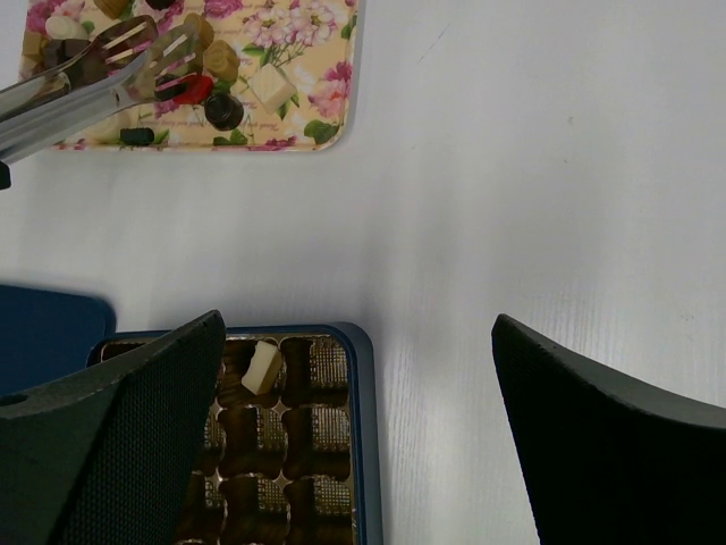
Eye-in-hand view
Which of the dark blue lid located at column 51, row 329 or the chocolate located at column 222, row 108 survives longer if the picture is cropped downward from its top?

the dark blue lid

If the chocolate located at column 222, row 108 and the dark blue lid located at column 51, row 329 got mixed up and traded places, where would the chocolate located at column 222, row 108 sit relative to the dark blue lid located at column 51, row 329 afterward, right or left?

left

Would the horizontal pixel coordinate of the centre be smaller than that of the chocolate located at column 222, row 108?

no

